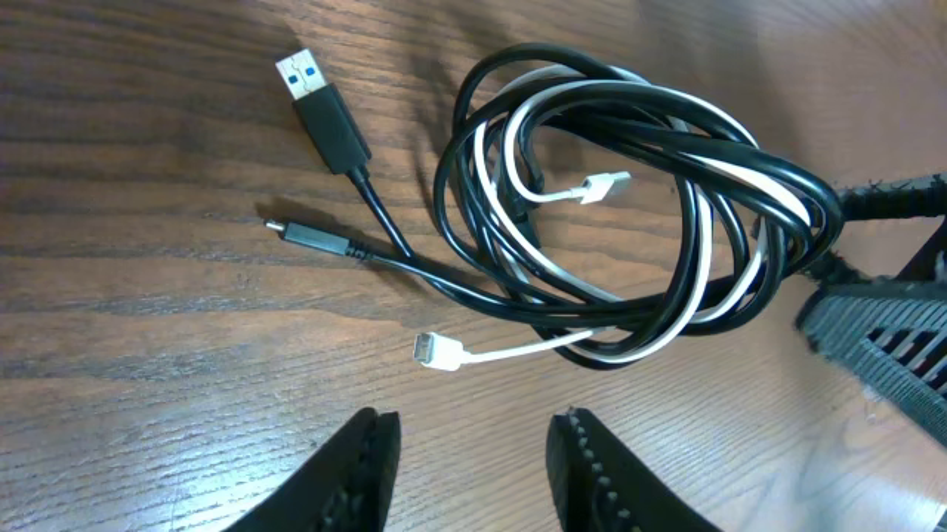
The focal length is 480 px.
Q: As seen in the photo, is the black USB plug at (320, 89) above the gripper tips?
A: yes
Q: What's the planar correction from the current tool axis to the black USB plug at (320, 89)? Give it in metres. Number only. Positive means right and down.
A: [-0.050, -0.056]
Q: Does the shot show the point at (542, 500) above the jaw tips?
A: no
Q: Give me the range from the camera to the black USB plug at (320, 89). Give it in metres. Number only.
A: 0.154
